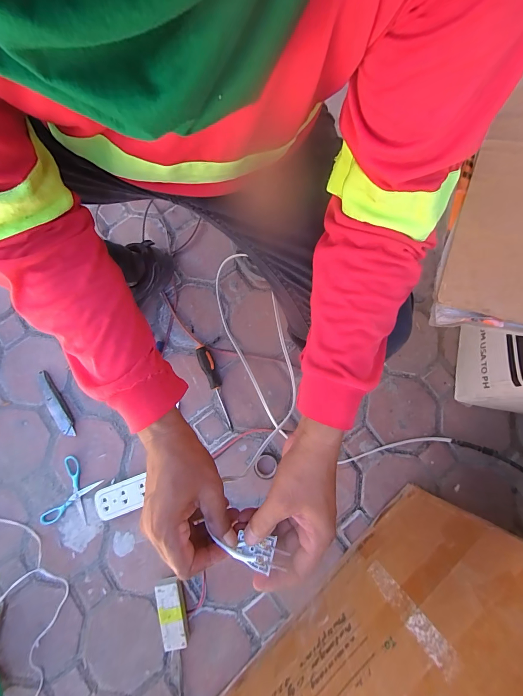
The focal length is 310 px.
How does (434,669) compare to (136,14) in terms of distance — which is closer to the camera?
(136,14)

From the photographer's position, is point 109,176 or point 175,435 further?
point 109,176

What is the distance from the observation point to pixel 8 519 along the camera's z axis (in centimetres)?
62.7

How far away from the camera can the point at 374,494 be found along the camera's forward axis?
0.629m

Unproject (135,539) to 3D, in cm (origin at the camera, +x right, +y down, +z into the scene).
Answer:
(-25.3, 38.4, 61.8)

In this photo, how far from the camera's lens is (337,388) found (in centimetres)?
28.1

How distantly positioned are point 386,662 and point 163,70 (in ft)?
1.830

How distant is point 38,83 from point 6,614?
34.00 inches

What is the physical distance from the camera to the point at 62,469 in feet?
2.130

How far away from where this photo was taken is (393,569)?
466mm

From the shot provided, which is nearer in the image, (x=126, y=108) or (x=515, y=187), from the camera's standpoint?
(x=126, y=108)

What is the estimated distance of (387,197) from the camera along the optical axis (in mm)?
257

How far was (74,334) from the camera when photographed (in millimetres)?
286

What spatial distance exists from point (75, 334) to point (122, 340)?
4.1cm

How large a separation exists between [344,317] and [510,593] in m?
0.335

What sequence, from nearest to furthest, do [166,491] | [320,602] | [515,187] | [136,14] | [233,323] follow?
1. [136,14]
2. [166,491]
3. [515,187]
4. [320,602]
5. [233,323]

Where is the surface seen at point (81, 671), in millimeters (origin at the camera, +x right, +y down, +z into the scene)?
(-330, 595, 565)

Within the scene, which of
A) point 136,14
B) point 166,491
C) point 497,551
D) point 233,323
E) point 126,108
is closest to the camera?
point 136,14

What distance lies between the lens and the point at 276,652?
52.0cm

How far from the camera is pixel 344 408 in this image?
0.284m

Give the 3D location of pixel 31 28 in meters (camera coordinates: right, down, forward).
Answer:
(-0.082, -0.113, 0.110)

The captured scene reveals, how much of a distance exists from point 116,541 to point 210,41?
75.2 centimetres

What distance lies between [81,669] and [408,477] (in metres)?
0.718
